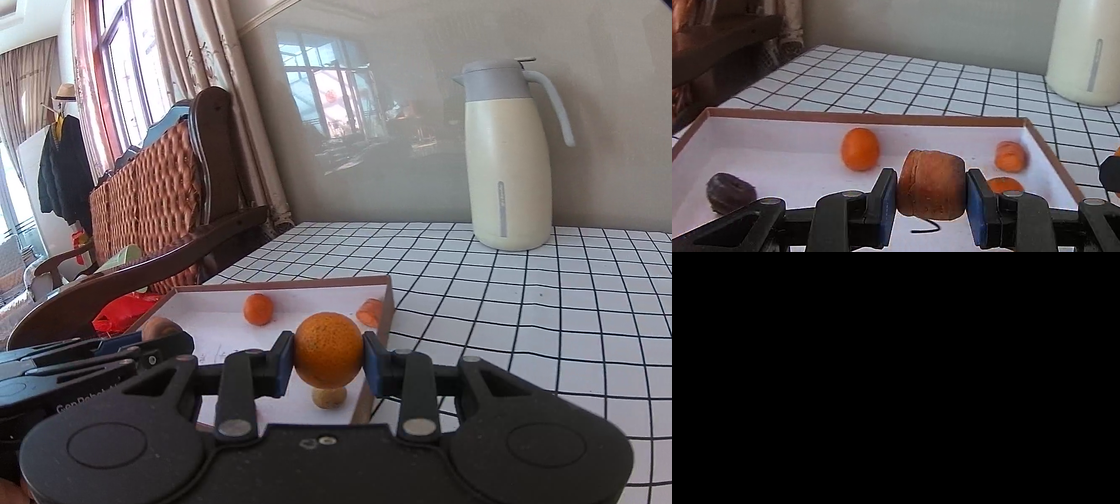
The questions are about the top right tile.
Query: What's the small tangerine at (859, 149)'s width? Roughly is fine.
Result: Approximately 4 cm
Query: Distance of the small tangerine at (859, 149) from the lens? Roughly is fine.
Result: Approximately 33 cm
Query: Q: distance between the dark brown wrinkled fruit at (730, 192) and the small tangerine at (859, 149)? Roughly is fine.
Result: Approximately 12 cm
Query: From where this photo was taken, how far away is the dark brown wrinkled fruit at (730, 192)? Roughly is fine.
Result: Approximately 25 cm
